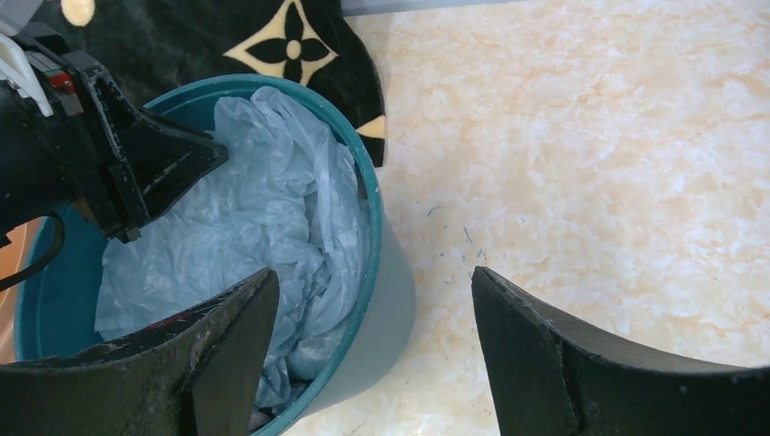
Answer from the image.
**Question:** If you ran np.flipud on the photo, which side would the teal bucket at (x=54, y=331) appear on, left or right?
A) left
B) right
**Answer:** A

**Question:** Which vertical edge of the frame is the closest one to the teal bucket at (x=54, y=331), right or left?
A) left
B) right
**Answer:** A

